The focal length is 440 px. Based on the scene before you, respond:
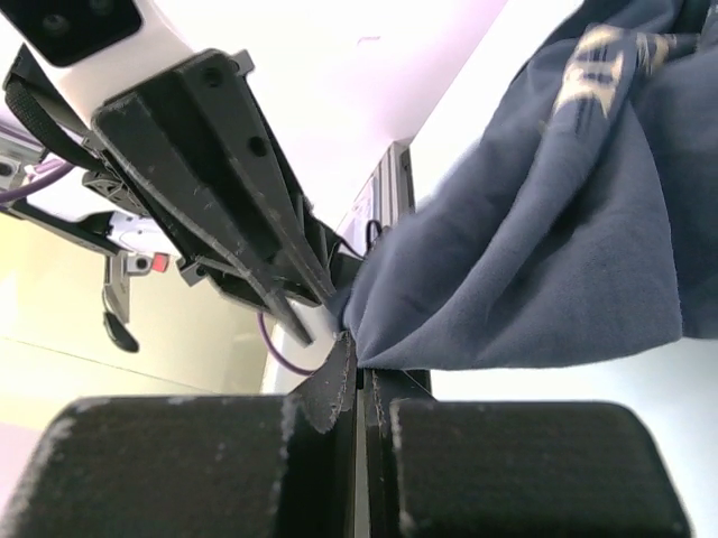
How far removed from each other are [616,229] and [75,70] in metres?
0.20

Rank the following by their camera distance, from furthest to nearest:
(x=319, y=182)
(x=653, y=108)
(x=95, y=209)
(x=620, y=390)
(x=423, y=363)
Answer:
(x=319, y=182) > (x=95, y=209) > (x=620, y=390) > (x=653, y=108) > (x=423, y=363)

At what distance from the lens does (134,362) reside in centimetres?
84.5

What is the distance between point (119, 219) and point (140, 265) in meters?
0.16

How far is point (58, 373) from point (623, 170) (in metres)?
0.96

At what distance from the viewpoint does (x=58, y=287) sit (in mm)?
829

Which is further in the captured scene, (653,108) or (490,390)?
(490,390)

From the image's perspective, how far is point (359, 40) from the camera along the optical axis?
60.0cm

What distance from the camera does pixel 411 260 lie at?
143 mm

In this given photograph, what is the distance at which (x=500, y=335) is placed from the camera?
0.12 meters

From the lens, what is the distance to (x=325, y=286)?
0.18 metres

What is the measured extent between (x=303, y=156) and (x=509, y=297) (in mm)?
684

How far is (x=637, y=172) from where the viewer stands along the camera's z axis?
13.9 cm

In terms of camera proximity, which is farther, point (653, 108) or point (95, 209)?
point (95, 209)

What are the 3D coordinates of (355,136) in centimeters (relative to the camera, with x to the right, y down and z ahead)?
(-3.5, -23.4, 71.7)

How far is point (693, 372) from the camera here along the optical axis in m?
0.20

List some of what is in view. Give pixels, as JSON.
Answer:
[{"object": "cloth", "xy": [539, 248]}]

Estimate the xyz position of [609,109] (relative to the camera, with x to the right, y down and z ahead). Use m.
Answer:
(0.080, -0.057, 0.146)
